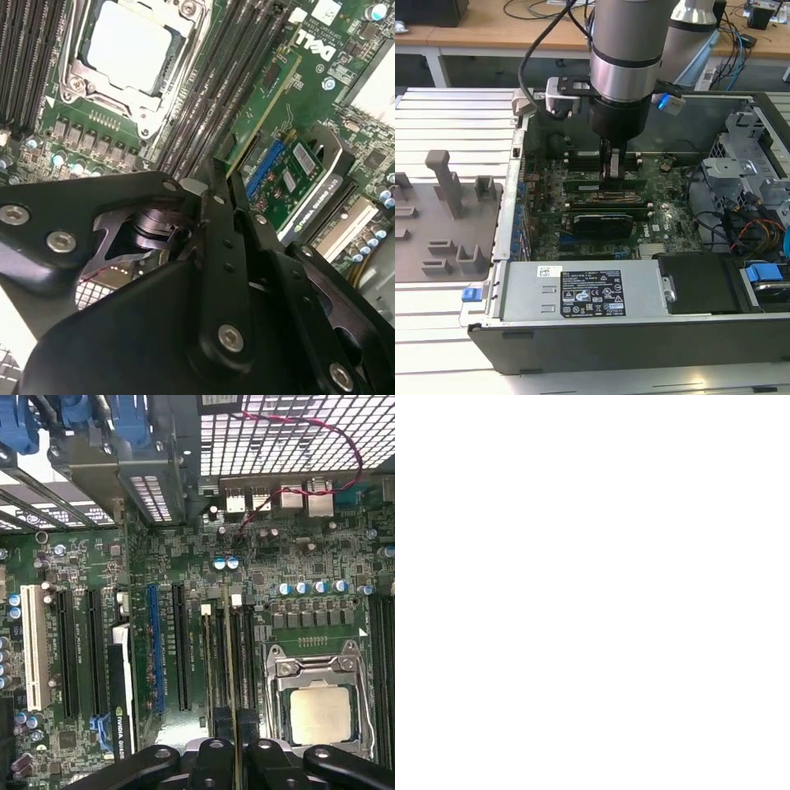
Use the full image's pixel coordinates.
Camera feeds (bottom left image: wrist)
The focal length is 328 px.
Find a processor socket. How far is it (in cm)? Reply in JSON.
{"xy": [323, 712], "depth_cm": 23.2}
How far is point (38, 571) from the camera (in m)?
0.23
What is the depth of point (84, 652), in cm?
23.4
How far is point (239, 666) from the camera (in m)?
0.23
